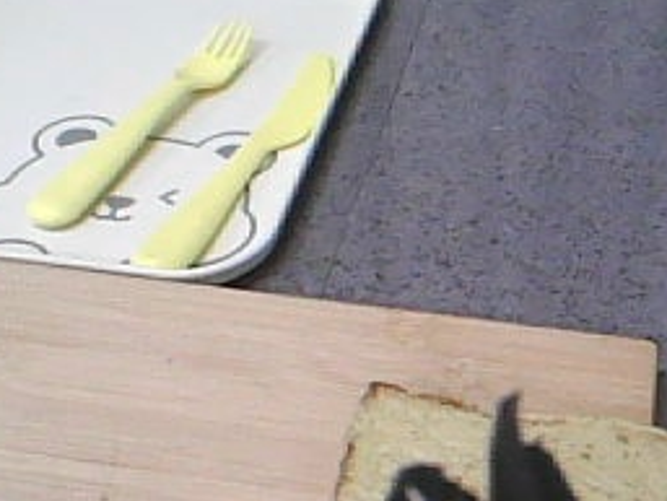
Input: From where this photo was taken, how far away is pixel (110, 302) (mm)?
Output: 456 mm
Input: Of the two, pixel (429, 151) and pixel (175, 489), which one is farther back?
Output: pixel (429, 151)
Input: How much further from the lens than pixel (406, 382) is pixel (172, 154) (mm)?
Output: 128 mm
Input: From the camera, how far is pixel (593, 328) (mm)?
Output: 460 mm
Input: distance camera pixel (593, 19)
Report lengths in mm.
Output: 638 mm
